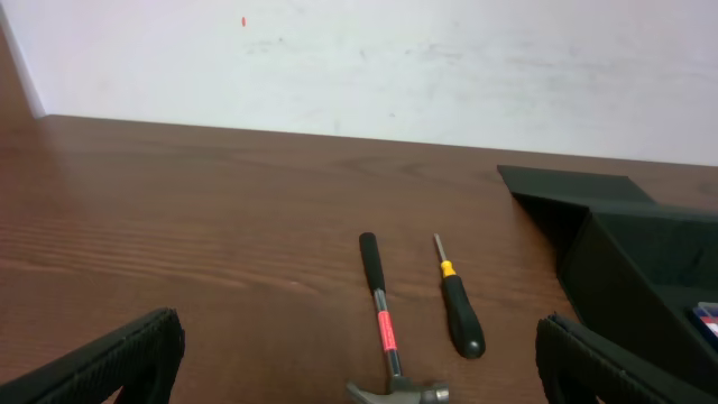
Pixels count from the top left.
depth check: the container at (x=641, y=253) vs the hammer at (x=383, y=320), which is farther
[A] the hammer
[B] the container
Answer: [B]
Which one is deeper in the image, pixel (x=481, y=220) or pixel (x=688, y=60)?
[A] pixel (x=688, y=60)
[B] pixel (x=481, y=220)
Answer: [A]
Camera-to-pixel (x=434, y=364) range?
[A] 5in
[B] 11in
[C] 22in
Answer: [B]
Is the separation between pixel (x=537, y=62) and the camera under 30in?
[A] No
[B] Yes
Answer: [B]
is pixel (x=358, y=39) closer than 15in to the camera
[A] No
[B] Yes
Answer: [A]
